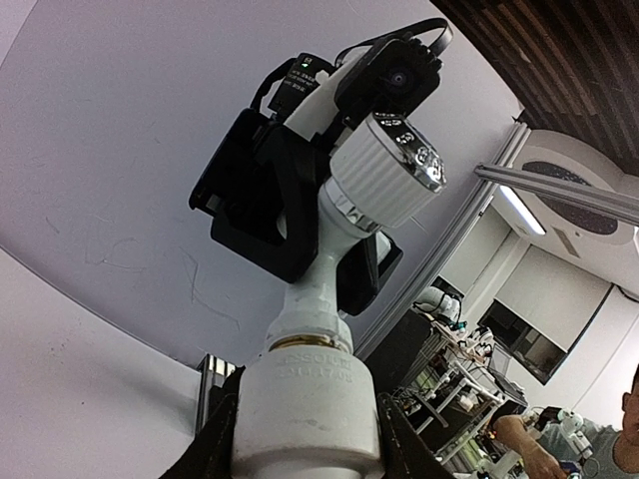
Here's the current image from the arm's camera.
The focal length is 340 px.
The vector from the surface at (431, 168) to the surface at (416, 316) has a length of 1623 millimetres.
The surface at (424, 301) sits 1979 millimetres from the camera.
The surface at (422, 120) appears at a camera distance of 656 millimetres.
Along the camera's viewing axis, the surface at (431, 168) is 112 millimetres out.
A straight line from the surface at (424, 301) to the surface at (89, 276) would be 1825 millimetres long.
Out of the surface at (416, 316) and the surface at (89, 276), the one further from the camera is the surface at (416, 316).
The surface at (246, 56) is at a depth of 563 millimetres.
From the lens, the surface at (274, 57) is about 572 millimetres away.
